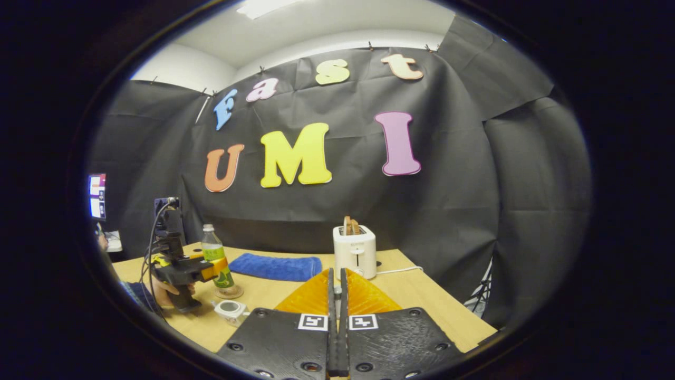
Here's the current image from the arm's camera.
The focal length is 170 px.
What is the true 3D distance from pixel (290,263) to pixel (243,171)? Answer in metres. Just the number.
0.543

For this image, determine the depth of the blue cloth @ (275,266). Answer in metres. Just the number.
0.517

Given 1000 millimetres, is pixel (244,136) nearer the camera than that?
Yes

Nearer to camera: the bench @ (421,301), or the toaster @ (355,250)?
bench

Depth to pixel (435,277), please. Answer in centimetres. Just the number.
53.1

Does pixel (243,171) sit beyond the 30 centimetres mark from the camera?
Yes

